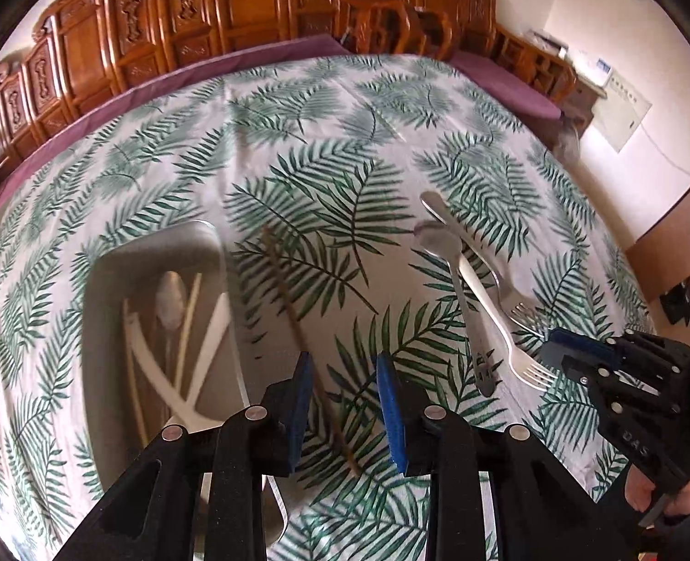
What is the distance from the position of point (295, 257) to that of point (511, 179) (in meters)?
0.289

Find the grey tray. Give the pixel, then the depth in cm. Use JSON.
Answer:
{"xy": [117, 271], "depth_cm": 16.9}

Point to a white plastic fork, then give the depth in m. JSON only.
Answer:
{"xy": [498, 326], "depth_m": 0.205}

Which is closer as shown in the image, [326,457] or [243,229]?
[326,457]

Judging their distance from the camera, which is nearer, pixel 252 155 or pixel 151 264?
pixel 151 264

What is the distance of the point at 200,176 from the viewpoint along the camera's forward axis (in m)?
0.265

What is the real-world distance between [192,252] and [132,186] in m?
0.183

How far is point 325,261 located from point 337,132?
0.184 meters

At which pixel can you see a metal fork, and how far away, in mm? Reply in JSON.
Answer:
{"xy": [484, 262], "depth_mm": 230}

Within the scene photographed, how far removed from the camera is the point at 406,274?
0.741ft

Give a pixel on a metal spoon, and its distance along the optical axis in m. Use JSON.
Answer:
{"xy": [443, 252], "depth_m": 0.230}

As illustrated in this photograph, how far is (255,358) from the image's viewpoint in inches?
7.35

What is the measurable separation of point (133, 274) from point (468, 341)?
275mm

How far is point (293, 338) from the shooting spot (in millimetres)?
196

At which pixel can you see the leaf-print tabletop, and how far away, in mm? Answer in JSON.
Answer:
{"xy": [328, 129], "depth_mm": 311}

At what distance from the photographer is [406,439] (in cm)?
6.9

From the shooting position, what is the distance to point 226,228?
23.4 centimetres

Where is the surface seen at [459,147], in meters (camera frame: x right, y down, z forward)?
(0.150, -0.174, 0.319)

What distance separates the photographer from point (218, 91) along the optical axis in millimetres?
362

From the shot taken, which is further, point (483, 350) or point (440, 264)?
point (440, 264)

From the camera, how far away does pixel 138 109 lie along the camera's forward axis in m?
0.350

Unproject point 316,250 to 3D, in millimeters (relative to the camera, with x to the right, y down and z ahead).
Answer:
(-23, -24, 230)
